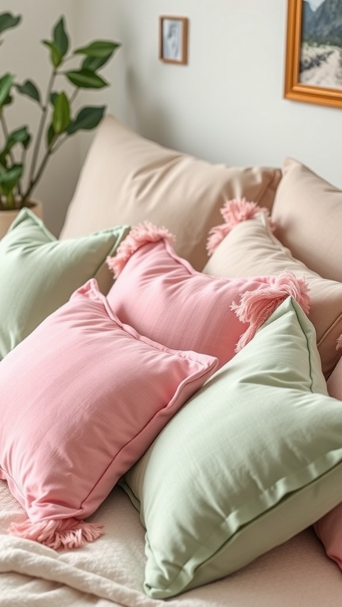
What depth does the camera see the plant stem at pixel (40, 133) at? Report lengths in centimeters. Just the number. 432
Could you tell me how long the pink throw pillow at pixel (186, 296) is in the real world? Report lengths in centimeters. Just the number. 45
For the log: distance between the pink throw pillow at pixel (186, 296) and the beige cushion at pixel (159, 188)? Report lengths in centimeters. Just the number. 67
When you look at this photo, can you tell me which of the two, the pink throw pillow at pixel (186, 296) or the beige cushion at pixel (159, 188), is positioned farther away from the camera that took it? beige cushion
